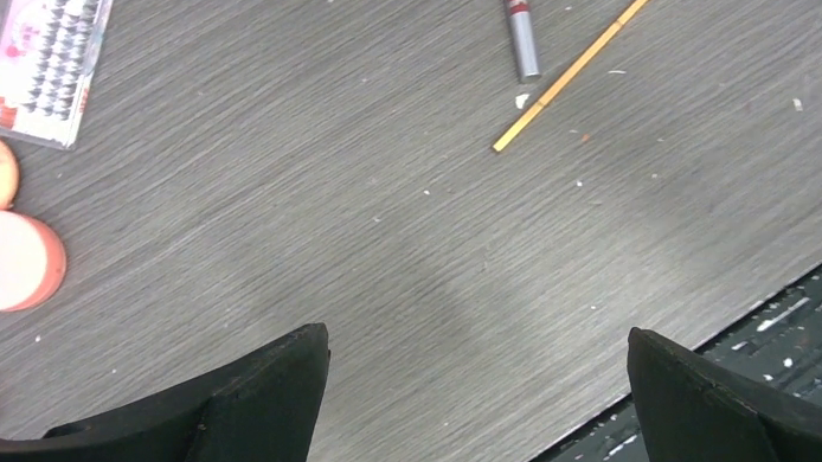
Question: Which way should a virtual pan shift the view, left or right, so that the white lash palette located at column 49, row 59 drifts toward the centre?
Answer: left

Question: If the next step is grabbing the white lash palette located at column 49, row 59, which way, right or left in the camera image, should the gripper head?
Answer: left

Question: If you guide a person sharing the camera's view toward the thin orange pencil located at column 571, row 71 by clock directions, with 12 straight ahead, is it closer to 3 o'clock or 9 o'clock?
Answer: 3 o'clock

